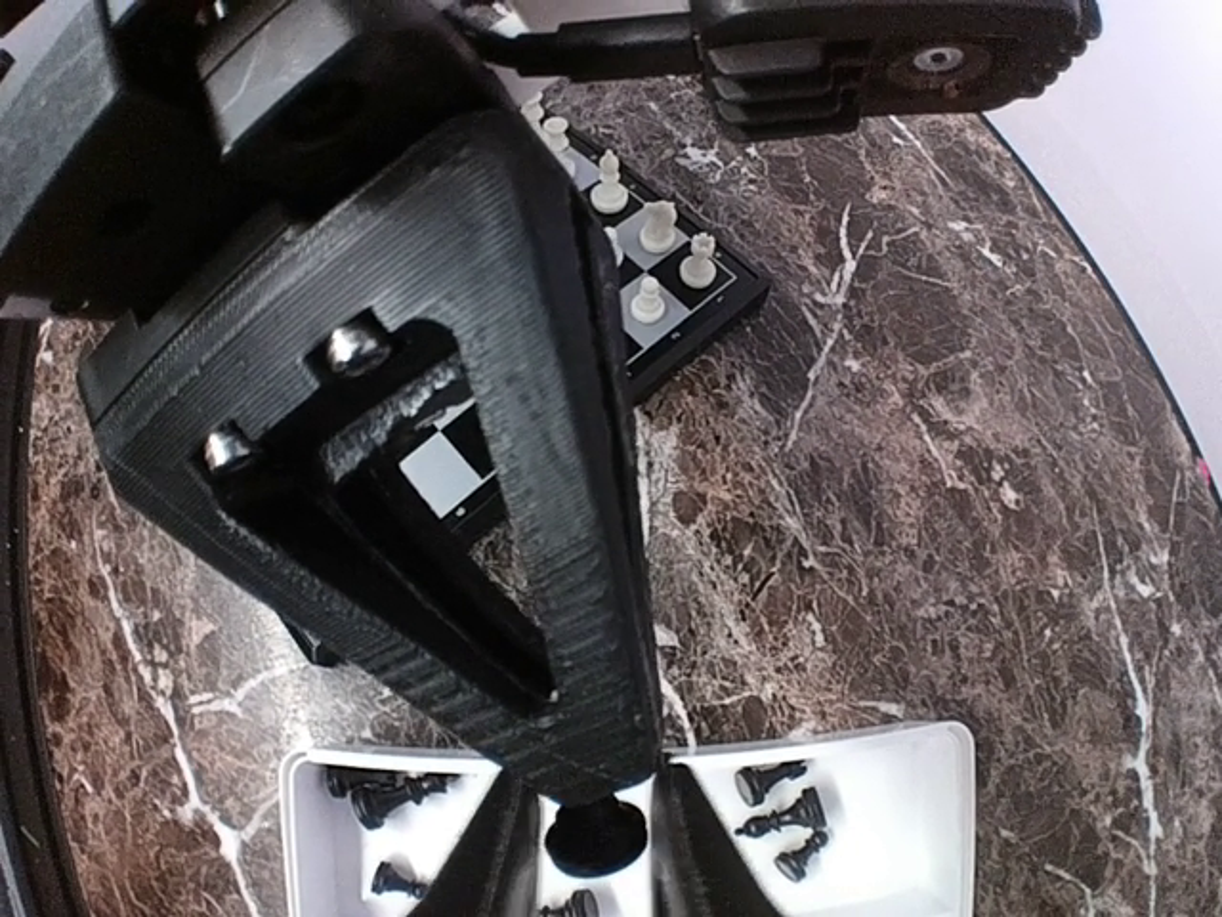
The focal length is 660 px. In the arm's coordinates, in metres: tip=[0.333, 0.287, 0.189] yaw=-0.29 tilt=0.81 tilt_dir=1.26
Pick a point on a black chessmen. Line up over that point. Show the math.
Black chessmen: pixel (804, 812)
Where the gripper would land: (595, 792)
Gap right in the picture ≈ 0.087 m
Gap up in the picture ≈ -0.036 m
Picture right, in the arm's axes = (cos(yaw), sin(yaw)) = (cos(-0.29), sin(-0.29)) = (0.958, -0.286)
Picture up, in the arm's axes = (-sin(yaw), cos(yaw)) = (0.286, 0.958)
Move = gap right × picture right + gap up × picture up = 0.087 × (0.958, -0.286) + (-0.036) × (0.286, 0.958) = (0.073, -0.059) m
Goal = tip + move = (0.333, 0.287) + (0.073, -0.059) = (0.406, 0.228) m
Length of the move = √(0.073² + (-0.059)²) = 0.094 m
Lined up to begin with (within 0.02 m)? 0.094 ≥ 0.02, so no
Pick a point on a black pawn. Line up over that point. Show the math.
Black pawn: pixel (795, 860)
Where the gripper would land: (595, 792)
Gap right in the picture ≈ 0.085 m
Gap up in the picture ≈ -0.057 m
Picture right, in the arm's axes = (cos(yaw), sin(yaw)) = (cos(-0.29), sin(-0.29)) = (0.958, -0.286)
Picture up, in the arm's axes = (-sin(yaw), cos(yaw)) = (0.286, 0.958)
Move = gap right × picture right + gap up × picture up = 0.085 × (0.958, -0.286) + (-0.057) × (0.286, 0.958) = (0.065, -0.079) m
Goal = tip + move = (0.333, 0.287) + (0.065, -0.079) = (0.398, 0.208) m
Length of the move = √(0.065² + (-0.079)²) = 0.102 m
Lined up to begin with (within 0.02 m)? 0.102 ≥ 0.02, so no
